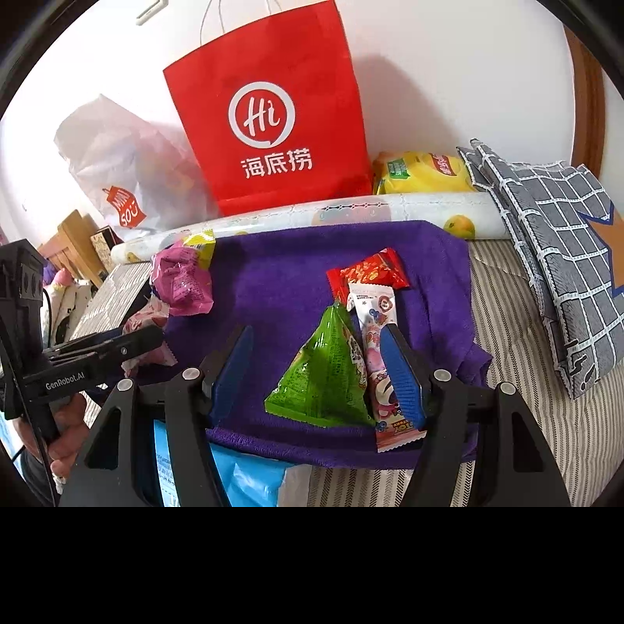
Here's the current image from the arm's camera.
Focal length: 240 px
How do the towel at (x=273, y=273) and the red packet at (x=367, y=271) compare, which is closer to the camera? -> the red packet
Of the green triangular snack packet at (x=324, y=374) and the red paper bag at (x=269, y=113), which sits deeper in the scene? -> the red paper bag
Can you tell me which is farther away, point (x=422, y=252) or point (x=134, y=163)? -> point (x=134, y=163)
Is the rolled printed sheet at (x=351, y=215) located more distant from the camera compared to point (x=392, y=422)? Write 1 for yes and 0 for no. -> 1
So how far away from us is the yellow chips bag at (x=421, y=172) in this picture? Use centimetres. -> 27.5cm
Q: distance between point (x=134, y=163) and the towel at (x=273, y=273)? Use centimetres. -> 27.0cm
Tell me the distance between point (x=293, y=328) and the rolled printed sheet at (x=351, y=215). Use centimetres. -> 12.6cm
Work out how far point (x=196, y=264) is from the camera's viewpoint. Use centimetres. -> 23.1cm
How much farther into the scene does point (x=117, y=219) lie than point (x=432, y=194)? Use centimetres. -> 8.9cm
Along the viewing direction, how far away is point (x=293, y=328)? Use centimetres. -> 20.0cm
